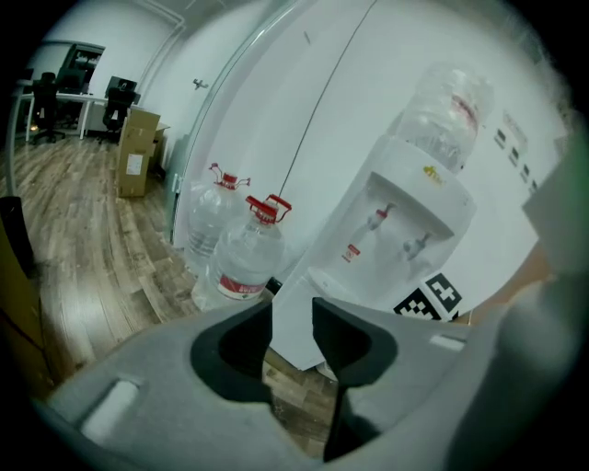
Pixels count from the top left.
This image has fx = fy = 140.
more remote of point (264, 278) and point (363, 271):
point (264, 278)
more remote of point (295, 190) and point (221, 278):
point (295, 190)
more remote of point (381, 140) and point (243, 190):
point (243, 190)
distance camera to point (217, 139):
0.529 m
